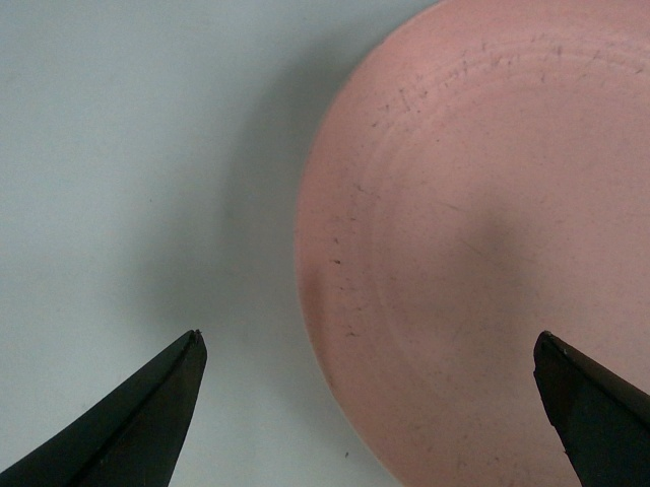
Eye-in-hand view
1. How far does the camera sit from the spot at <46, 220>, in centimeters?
around 17.5 cm
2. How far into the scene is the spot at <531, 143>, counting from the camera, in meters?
around 0.169 m
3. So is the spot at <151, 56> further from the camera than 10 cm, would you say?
yes
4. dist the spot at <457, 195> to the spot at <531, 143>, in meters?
around 0.039 m
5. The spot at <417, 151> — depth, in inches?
around 6.7 in
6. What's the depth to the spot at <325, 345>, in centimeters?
around 15.0 cm
